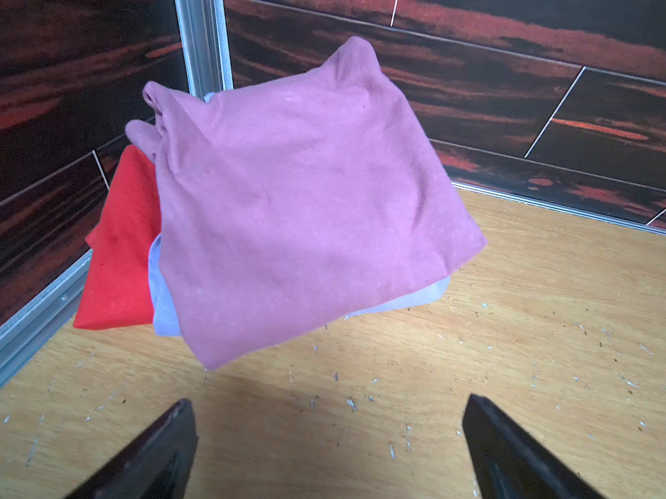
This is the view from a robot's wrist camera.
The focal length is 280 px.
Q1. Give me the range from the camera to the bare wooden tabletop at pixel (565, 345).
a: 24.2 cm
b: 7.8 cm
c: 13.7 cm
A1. a

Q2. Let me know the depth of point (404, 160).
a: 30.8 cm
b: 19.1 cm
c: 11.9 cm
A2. b

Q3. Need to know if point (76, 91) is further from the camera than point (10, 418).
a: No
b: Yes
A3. b

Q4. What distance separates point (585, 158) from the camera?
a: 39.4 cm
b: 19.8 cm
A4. a

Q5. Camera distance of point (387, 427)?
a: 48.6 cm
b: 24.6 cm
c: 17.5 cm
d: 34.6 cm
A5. c

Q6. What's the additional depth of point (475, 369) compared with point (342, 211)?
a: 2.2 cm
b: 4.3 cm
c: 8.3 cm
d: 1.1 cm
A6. b

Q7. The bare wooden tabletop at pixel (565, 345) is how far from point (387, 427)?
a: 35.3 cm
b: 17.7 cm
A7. b

